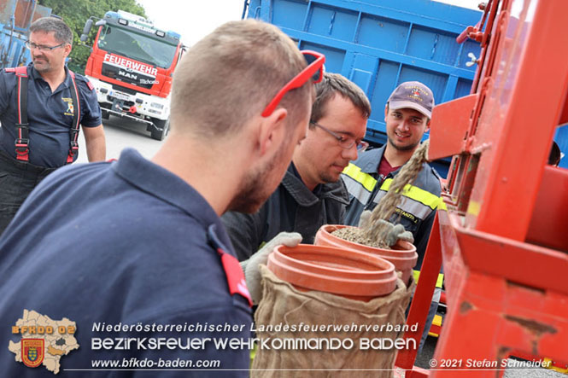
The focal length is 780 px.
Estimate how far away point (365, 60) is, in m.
4.075
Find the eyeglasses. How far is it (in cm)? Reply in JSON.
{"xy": [300, 78], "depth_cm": 145.5}
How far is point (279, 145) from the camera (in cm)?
145.3
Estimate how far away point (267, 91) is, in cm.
142.7
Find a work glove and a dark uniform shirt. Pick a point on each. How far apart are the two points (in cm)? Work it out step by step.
Work glove: at (262, 259), depth ~ 169.1 cm
Dark uniform shirt: at (287, 213), depth ~ 206.4 cm
Gap across the image ~ 10.4 cm
Depth gap = 206.4 - 169.1 = 37.3 cm
Distance = sqrt(gap across the image**2 + depth gap**2) = sqrt(10.4**2 + 37.3**2) = 38.7 cm
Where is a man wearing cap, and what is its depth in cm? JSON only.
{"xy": [390, 163], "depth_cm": 284.4}
